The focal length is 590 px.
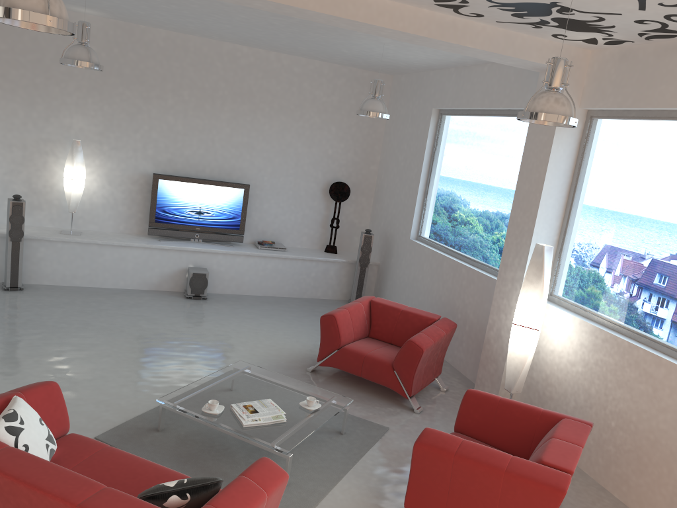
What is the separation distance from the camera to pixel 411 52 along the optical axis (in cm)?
675

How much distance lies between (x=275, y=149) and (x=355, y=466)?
551cm

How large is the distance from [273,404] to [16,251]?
4.45 m

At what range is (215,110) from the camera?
27.6 feet

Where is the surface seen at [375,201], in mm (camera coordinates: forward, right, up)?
(9427, 601, 845)

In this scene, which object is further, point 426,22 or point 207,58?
point 207,58

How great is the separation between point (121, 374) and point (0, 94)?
444 centimetres

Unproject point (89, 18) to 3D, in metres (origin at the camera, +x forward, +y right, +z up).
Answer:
(7.64, -3.24, 3.07)

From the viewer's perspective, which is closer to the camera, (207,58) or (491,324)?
(491,324)

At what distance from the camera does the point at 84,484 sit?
2626mm

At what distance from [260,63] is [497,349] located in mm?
5295

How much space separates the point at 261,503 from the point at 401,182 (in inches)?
249

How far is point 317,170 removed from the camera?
9.11 m

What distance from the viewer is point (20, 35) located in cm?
744

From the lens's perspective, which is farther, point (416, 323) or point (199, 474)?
point (416, 323)

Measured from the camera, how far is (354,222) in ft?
31.2

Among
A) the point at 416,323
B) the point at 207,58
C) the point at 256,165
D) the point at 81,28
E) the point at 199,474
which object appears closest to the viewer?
the point at 199,474

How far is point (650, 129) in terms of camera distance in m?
4.71

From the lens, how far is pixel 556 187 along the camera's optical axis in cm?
543

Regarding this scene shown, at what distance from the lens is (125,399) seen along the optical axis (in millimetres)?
4956

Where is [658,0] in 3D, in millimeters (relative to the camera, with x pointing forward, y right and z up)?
(3532, 1930, 1527)

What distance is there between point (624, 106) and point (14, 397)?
488 cm

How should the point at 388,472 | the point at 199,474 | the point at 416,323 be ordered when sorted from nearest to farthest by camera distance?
the point at 199,474 → the point at 388,472 → the point at 416,323
